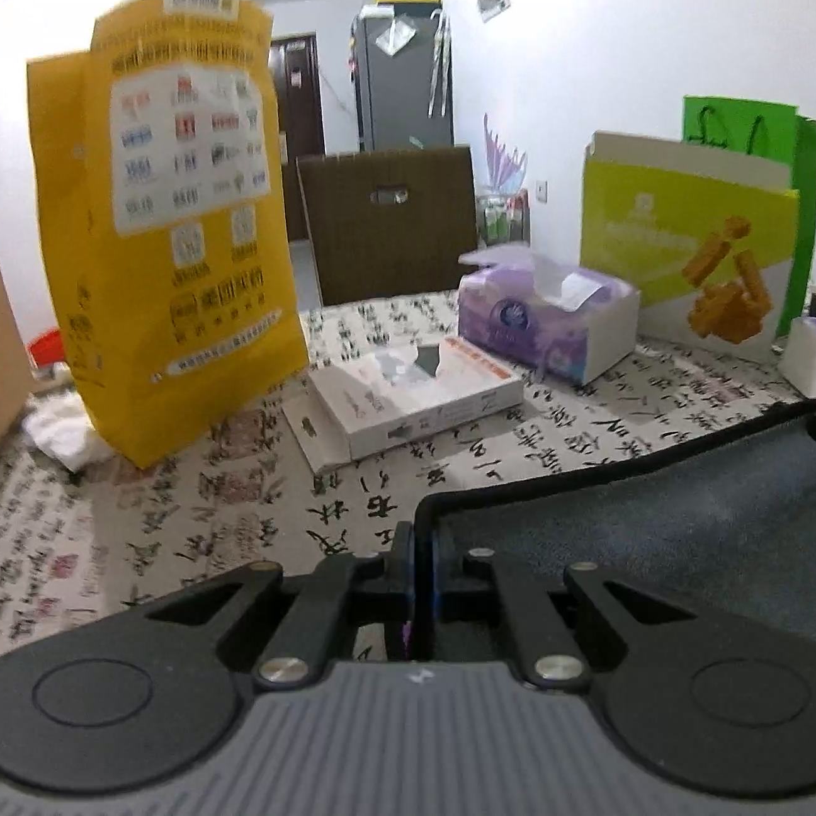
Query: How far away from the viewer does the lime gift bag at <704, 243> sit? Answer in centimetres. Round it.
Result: 35 centimetres
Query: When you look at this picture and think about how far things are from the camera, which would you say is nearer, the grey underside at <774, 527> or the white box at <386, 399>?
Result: the grey underside
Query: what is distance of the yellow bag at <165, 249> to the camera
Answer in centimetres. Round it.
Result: 23 centimetres
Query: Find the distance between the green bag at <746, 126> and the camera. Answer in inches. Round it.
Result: 14 inches
